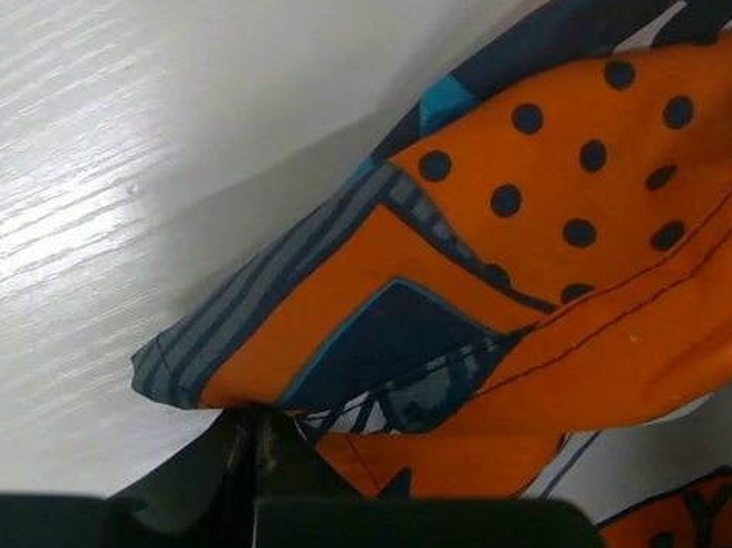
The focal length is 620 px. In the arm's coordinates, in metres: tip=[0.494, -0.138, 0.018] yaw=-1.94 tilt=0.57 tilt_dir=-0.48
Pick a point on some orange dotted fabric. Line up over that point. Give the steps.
Orange dotted fabric: at (532, 255)
Where the gripper would land: (274, 375)
Offset right in the picture ≈ 0.053 m
Offset up in the picture ≈ 0.034 m
Picture right, in the arm's axes = (cos(yaw), sin(yaw)) = (cos(-1.94), sin(-1.94)) = (-0.361, -0.933)
Picture up, in the arm's axes = (-sin(yaw), cos(yaw)) = (0.933, -0.361)
Move = offset right × picture right + offset up × picture up = 0.053 × (-0.361, -0.933) + 0.034 × (0.933, -0.361) = (0.013, -0.062) m
Target = tip + move = (0.494, -0.138) + (0.013, -0.062) = (0.507, -0.200) m
Distance to move = √(0.013² + (-0.062)²) = 0.063 m
Already lined up (within 0.02 m)? 0.063 ≥ 0.02, so no
